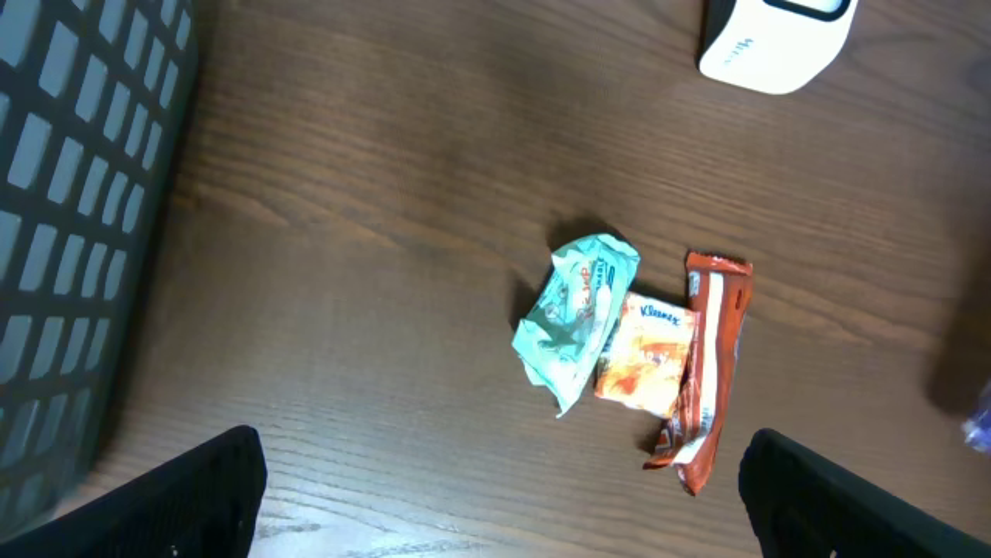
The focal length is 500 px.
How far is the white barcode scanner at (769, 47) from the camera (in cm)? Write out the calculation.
Physical span ~ 9.2 cm
Edge pixels: (703, 47), (841, 47)
Span in pixels = 841 - 703 = 138 px
Distance = focal length * physical span / span in pixels = 500 * 9.2 / 138 = 33.3 cm
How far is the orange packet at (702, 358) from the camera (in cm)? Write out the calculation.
Physical span ~ 15.7 cm
Edge pixels: (678, 476), (723, 257)
Span in pixels = sqrt((723 - 678)**2 + (476 - 257)**2) = 224 px
Distance = focal length * physical span / span in pixels = 500 * 15.7 / 224 = 35.0 cm
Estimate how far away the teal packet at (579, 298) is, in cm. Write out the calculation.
Physical span ~ 10.8 cm
Edge pixels: (539, 385), (609, 234)
Span in pixels = sqrt((609 - 539)**2 + (385 - 234)**2) = 166 px
Distance = focal length * physical span / span in pixels = 500 * 10.8 / 166 = 32.5 cm
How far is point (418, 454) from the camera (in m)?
0.328
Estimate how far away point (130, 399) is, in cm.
30.2
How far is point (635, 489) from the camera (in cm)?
35.0
